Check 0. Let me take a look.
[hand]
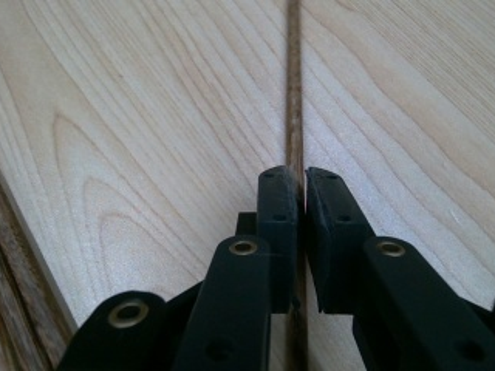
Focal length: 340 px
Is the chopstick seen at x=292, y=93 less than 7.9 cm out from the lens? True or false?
False.

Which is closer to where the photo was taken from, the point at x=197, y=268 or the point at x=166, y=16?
point at x=197, y=268

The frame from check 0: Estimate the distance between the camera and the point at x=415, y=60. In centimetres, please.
13.5

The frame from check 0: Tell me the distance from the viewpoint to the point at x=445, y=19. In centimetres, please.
14.4

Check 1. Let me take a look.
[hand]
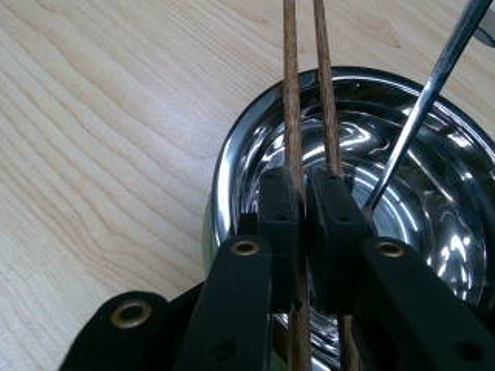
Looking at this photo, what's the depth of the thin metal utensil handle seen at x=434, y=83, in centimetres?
14.8

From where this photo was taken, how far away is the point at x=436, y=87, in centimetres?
14.8

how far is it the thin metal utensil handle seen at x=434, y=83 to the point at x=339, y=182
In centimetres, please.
9.4

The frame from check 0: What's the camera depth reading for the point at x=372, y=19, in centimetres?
14.5

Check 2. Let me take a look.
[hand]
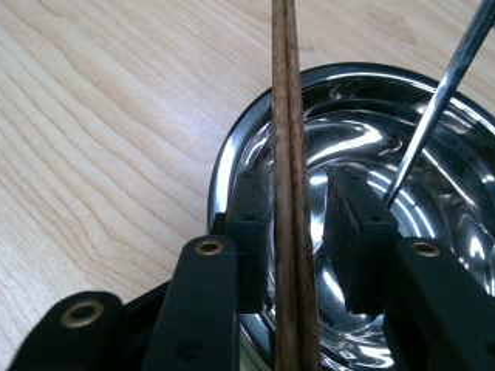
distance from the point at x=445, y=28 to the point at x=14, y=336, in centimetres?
30.9

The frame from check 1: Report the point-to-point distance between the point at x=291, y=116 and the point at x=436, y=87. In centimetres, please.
8.0

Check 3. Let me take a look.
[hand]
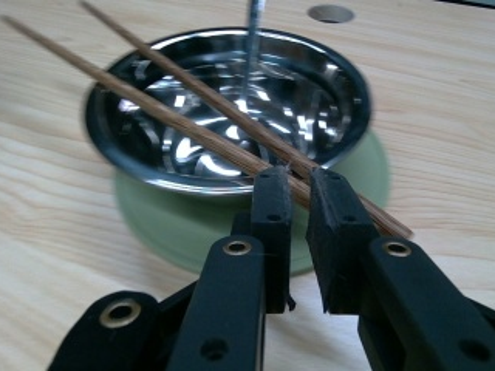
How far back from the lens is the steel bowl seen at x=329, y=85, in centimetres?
18.5

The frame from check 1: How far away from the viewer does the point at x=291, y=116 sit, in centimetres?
11.8

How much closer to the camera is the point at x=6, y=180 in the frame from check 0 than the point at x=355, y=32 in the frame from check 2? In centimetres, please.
10.3

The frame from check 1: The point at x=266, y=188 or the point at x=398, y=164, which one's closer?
point at x=266, y=188

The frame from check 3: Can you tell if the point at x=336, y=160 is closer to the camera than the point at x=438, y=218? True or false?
True.

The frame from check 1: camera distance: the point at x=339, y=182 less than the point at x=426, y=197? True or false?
True.

